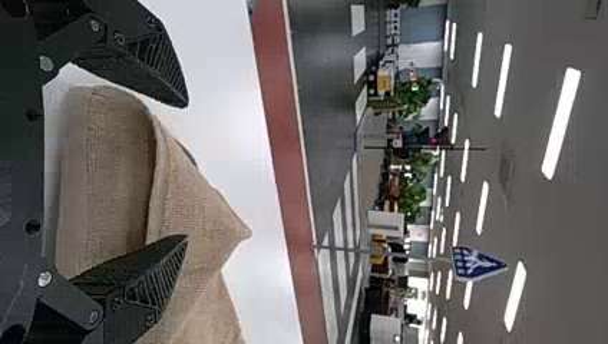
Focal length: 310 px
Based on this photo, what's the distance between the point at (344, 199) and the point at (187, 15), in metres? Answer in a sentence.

The segment joining the point at (344, 199) and the point at (187, 15) has a length of 5.42 m.

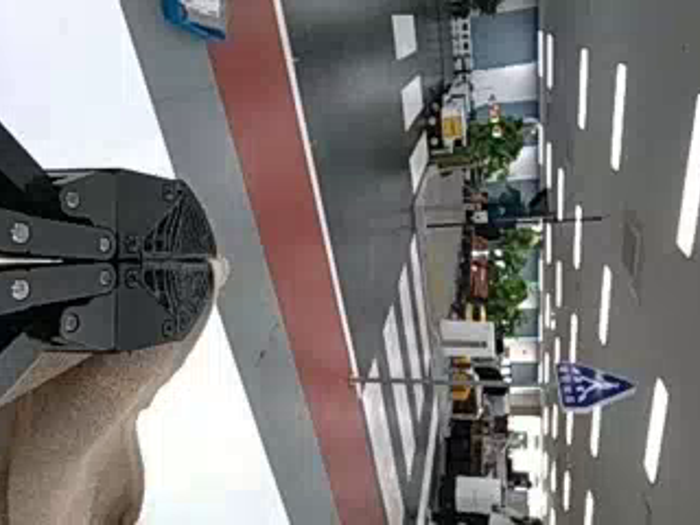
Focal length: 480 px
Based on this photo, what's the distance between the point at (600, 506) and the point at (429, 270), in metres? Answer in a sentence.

The segment joining the point at (600, 506) and the point at (429, 270) has a length of 4.75 m.

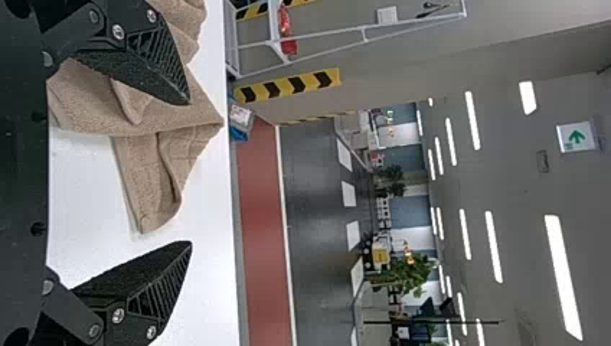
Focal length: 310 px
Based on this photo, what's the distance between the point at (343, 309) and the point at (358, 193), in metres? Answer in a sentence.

The segment joining the point at (343, 309) and the point at (358, 193) has a length of 4.10 m.

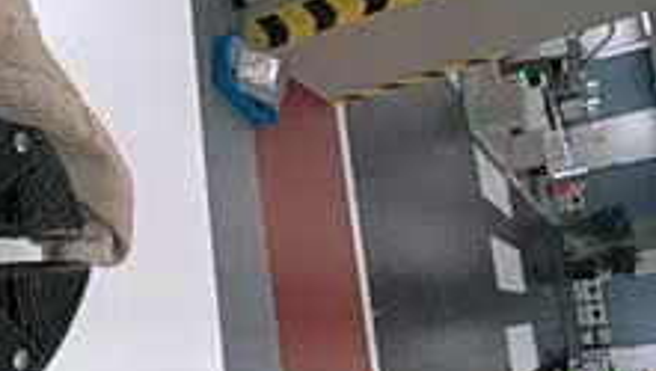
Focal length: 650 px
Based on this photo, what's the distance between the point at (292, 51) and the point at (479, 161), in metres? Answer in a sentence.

The segment joining the point at (292, 51) and the point at (479, 161) has a length of 4.78 m.

